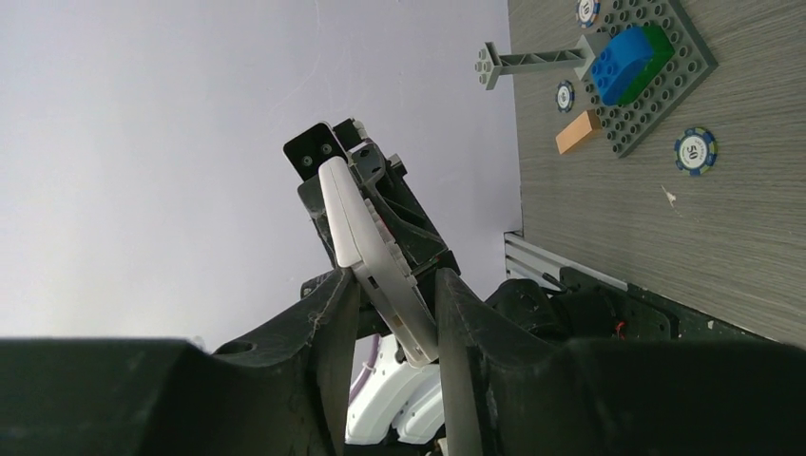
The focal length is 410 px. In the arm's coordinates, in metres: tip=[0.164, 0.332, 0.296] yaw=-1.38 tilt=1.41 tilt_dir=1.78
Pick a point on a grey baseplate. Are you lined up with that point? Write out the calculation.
Grey baseplate: at (630, 121)
Spot straight below the gripper: right of the image
Offset right in the image ≈ -0.214 m
Offset up in the image ≈ -0.117 m
Image right, in the arm's axes = (cos(yaw), sin(yaw)) = (cos(-1.38), sin(-1.38)) = (0.190, -0.982)
Image up, in the arm's axes = (-sin(yaw), cos(yaw)) = (0.982, 0.190)
Move = offset right × image right + offset up × image up = -0.214 × (0.190, -0.982) + (-0.117) × (0.982, 0.190) = (-0.156, 0.188) m
Target = tip + move = (0.164, 0.332) + (-0.156, 0.188) = (0.008, 0.520) m
Distance to move = √((-0.156)² + 0.188²) = 0.244 m
Lined up (within 0.02 m)? 0.244 ≥ 0.02, so no
